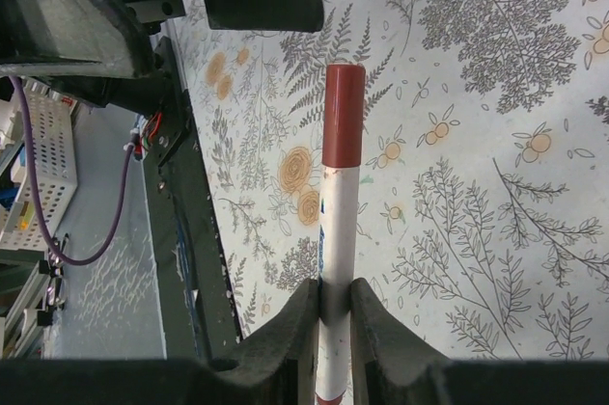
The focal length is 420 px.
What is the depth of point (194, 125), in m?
0.49
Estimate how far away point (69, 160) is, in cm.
79.6
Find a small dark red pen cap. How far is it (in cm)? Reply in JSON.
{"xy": [346, 74], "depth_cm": 12.2}
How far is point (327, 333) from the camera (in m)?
0.15
